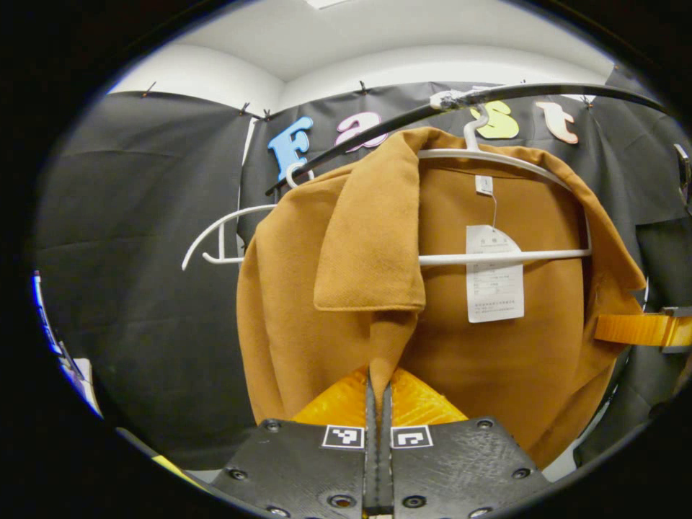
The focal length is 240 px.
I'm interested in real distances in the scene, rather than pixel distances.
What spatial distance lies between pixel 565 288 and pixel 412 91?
1025 mm

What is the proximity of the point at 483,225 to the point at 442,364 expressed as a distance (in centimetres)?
11.9

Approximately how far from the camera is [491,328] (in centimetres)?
13.3

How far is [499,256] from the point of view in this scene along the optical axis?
0.451ft

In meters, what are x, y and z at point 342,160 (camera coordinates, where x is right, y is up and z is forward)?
(-0.027, 0.429, 0.810)

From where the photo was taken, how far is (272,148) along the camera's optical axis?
0.931 meters

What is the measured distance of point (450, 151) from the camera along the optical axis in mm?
143

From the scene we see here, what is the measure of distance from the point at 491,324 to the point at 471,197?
109mm

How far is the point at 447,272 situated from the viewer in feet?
0.483

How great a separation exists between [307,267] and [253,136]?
3.833 feet

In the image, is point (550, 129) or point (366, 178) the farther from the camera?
point (550, 129)

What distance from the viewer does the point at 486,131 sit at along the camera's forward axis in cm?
57.9

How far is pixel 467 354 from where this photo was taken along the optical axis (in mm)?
134

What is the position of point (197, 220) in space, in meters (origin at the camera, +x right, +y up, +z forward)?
(-0.593, 0.171, 0.765)

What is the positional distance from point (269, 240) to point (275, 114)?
1.219 metres

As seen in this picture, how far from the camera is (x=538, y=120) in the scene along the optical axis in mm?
499

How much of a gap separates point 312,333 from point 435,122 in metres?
0.889

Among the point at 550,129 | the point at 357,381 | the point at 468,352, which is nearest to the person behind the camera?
the point at 357,381

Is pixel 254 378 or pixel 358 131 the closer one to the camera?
pixel 254 378

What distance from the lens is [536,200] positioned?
137 millimetres

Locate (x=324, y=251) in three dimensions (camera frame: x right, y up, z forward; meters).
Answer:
(-0.011, 0.005, 0.119)

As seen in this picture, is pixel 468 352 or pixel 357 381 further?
pixel 468 352

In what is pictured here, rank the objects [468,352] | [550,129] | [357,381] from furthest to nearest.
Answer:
1. [550,129]
2. [468,352]
3. [357,381]
